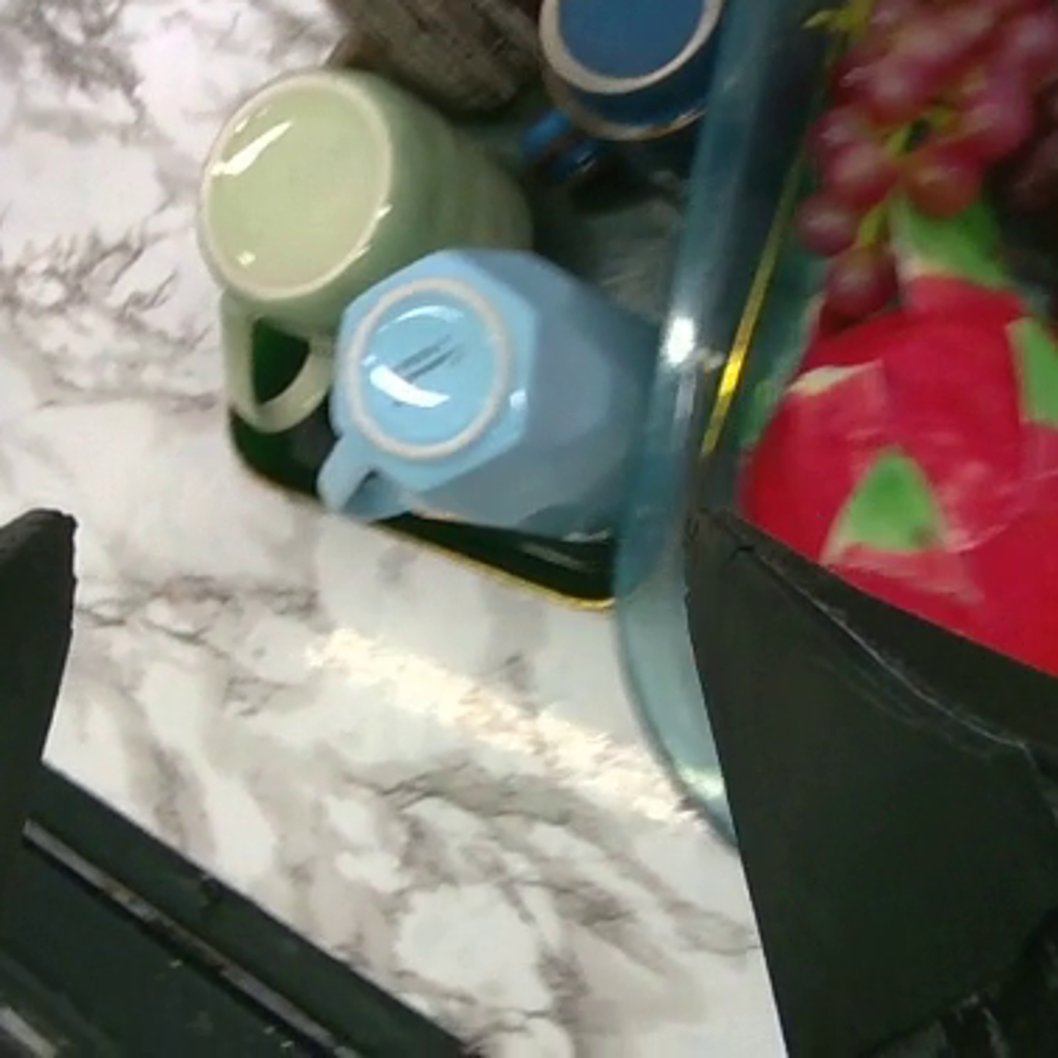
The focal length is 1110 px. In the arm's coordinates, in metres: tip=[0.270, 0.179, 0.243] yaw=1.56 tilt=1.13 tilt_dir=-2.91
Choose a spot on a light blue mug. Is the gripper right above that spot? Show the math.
Light blue mug: at (489, 385)
Where the gripper would land: (744, 575)
Gap right in the image ~ -0.033 m
Gap up in the image ~ 0.045 m
Image right, in the arm's axes = (cos(yaw), sin(yaw)) = (cos(1.56), sin(1.56)) = (0.011, 1.000)
Image up, in the arm's axes = (-sin(yaw), cos(yaw)) = (-1.000, 0.011)
Move = gap right * image right + gap up * image up = -0.033 * (0.011, 1.000) + 0.045 * (-1.000, 0.011) = (-0.045, -0.033) m
Target = tip + move = (0.270, 0.179) + (-0.045, -0.033) = (0.225, 0.146) m
Length of the move = sqrt((-0.045)**2 + (-0.033)**2) = 0.056 m
Lined up (within 0.02 m)? 0.056 >= 0.02, so no
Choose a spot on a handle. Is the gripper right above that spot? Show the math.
Handle: at (290, 405)
Where the gripper would land: (744, 575)
Gap right in the image ~ -0.158 m
Gap up in the image ~ 0.067 m
Image right, in the arm's axes = (cos(yaw), sin(yaw)) = (cos(1.56), sin(1.56)) = (0.011, 1.000)
Image up, in the arm's axes = (-sin(yaw), cos(yaw)) = (-1.000, 0.011)
Move = gap right * image right + gap up * image up = -0.158 * (0.011, 1.000) + 0.067 * (-1.000, 0.011) = (-0.069, -0.157) m
Target = tip + move = (0.270, 0.179) + (-0.069, -0.157) = (0.201, 0.022) m
Length of the move = sqrt((-0.069)**2 + (-0.157)**2) = 0.171 m
Lined up (within 0.02 m)? 0.171 >= 0.02, so no
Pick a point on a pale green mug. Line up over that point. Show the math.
Pale green mug: at (340, 181)
Where the gripper would land: (744, 575)
Gap right in the image ~ -0.089 m
Gap up in the image ~ 0.117 m
Image right, in the arm's axes = (cos(yaw), sin(yaw)) = (cos(1.56), sin(1.56)) = (0.011, 1.000)
Image up, in the arm's axes = (-sin(yaw), cos(yaw)) = (-1.000, 0.011)
Move = gap right * image right + gap up * image up = -0.089 * (0.011, 1.000) + 0.117 * (-1.000, 0.011) = (-0.118, -0.088) m
Target = tip + move = (0.270, 0.179) + (-0.118, -0.088) = (0.152, 0.091) m
Length of the move = sqrt((-0.118)**2 + (-0.088)**2) = 0.147 m
Lined up before the move (within 0.02 m)? 0.147 >= 0.02, so no
